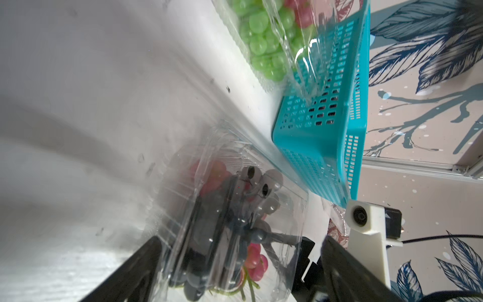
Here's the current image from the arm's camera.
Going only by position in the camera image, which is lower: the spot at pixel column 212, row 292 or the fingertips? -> the spot at pixel column 212, row 292
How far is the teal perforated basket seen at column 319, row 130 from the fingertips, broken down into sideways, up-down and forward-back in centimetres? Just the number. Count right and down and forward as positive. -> +9, -1, +12
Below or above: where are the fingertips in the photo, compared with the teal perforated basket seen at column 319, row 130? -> below
